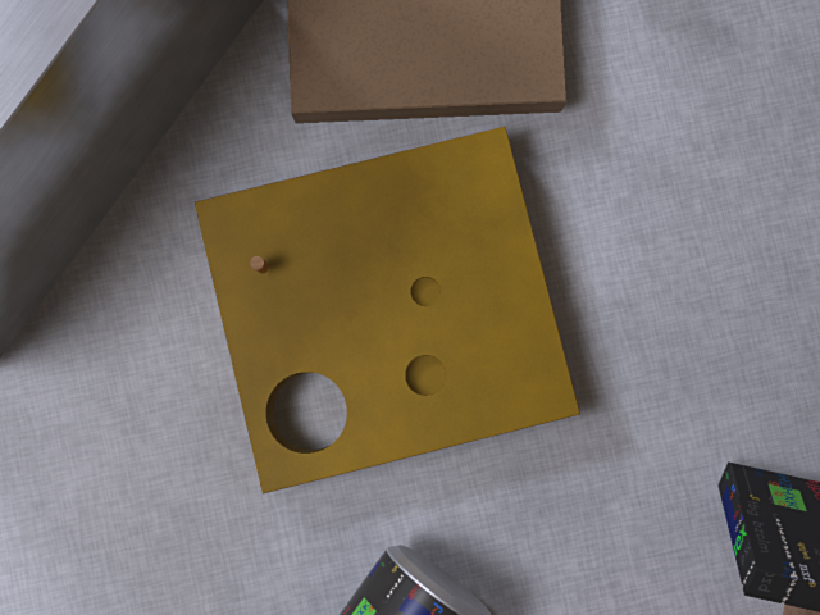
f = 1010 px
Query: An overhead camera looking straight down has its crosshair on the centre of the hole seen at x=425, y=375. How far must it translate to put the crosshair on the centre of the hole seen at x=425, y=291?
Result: ~1.7 inches
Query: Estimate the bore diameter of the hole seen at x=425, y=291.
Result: ~0.6 inches
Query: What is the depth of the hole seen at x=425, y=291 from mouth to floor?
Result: ~0.2 inches
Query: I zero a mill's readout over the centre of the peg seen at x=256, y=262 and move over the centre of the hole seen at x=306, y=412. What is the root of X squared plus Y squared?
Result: ~3.1 inches
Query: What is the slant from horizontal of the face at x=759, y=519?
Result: ~56 deg
